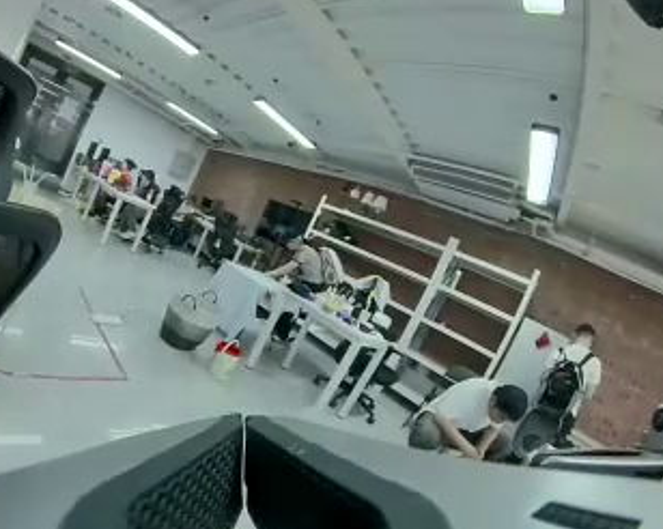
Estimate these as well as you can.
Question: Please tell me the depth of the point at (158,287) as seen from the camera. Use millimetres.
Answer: 3338

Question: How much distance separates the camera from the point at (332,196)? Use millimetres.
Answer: 5036

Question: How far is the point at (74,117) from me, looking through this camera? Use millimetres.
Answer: 3586

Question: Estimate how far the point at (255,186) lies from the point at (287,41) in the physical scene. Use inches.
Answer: 102.4

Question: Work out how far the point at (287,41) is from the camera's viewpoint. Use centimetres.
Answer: 292.8

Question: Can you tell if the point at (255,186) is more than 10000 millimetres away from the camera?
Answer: no

